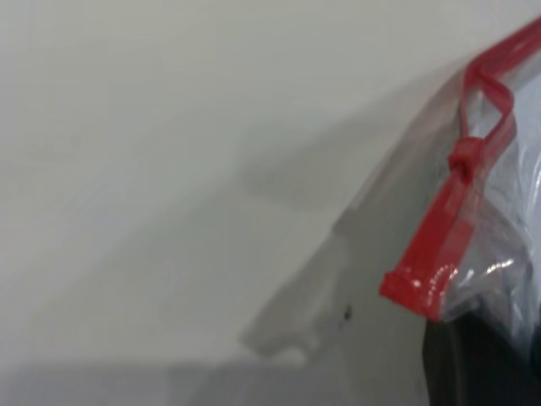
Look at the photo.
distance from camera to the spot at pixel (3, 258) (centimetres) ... 14.3
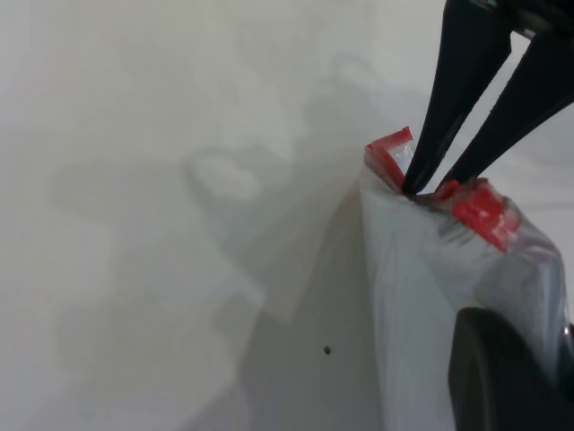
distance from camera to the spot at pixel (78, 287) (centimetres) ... 26.7
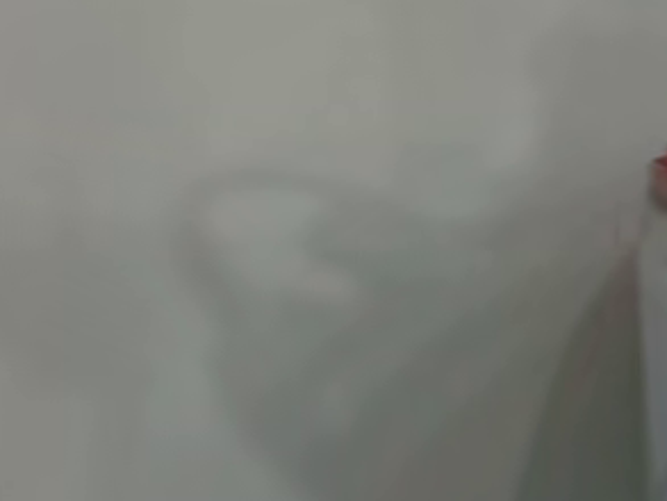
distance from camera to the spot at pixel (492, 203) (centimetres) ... 34.9
